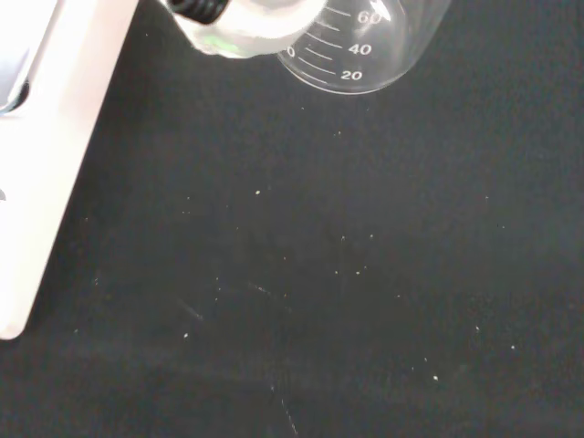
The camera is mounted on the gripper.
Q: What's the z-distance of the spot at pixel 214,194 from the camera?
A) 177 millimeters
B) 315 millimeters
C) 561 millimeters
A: B
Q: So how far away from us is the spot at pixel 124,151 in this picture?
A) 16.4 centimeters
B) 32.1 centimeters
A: B
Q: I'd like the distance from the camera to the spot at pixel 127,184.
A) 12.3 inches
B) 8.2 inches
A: A
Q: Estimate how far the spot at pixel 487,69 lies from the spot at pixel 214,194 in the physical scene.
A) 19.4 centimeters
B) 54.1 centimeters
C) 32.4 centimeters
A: A
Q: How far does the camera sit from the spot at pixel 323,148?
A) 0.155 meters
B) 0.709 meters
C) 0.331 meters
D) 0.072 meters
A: C
